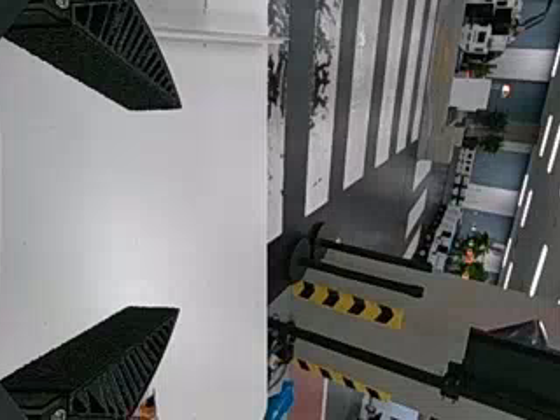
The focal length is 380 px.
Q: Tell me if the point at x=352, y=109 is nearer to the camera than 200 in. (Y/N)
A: Y
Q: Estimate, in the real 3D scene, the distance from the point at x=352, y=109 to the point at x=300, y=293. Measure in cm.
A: 155.0 cm
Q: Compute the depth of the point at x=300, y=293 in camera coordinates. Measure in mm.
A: 2707 mm
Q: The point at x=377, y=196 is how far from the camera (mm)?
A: 4410 mm
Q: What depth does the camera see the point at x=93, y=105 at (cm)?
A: 36.1 cm
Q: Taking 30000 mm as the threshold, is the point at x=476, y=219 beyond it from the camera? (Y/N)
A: N
